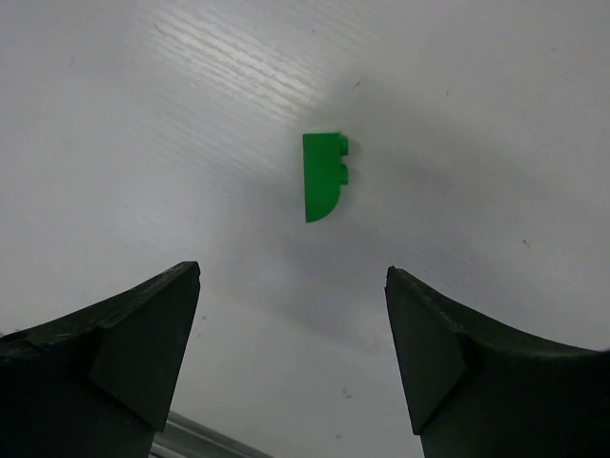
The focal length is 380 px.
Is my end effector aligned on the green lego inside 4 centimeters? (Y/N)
Y.

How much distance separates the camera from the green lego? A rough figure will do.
Its depth is about 19 centimeters.

